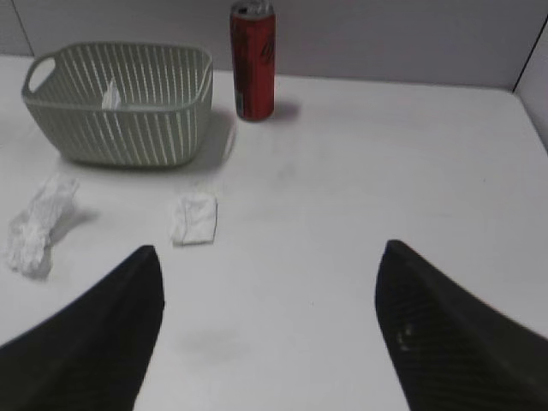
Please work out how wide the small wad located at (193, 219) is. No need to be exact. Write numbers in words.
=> forty-eight millimetres
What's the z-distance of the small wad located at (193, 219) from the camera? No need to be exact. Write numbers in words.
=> four hundred fifty-nine millimetres
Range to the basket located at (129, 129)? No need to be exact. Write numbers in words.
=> four hundred sixty-five millimetres
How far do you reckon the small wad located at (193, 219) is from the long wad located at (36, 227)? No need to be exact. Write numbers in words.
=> one hundred fifty-six millimetres
